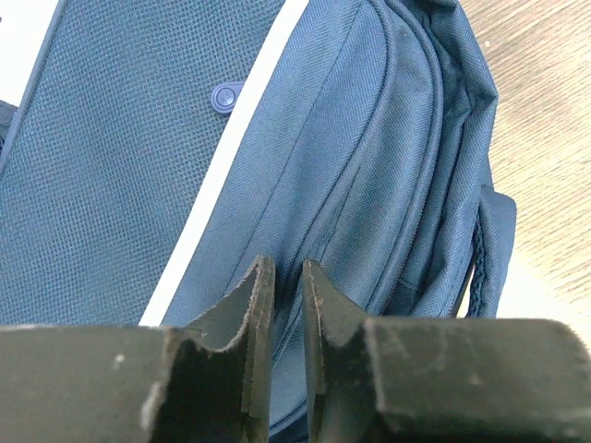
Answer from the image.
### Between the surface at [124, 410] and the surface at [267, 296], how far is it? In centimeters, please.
7.5 centimeters.

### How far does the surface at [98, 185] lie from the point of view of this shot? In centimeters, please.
15.8 centimeters.

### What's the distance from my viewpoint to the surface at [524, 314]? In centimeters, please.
21.9 centimeters.

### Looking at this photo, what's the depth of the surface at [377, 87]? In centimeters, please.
14.4 centimeters.

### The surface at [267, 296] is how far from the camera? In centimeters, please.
10.4 centimeters.

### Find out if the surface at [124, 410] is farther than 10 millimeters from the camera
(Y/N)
Y.

